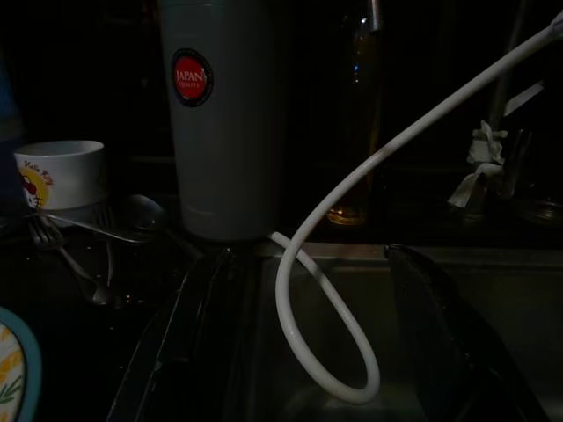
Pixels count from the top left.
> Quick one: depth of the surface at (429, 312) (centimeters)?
Roughly 7.9 centimeters
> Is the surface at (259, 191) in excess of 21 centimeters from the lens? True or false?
True
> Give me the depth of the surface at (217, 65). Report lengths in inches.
Roughly 11.6 inches
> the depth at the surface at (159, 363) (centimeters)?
Roughly 6.3 centimeters
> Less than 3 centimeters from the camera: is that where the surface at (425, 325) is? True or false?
False
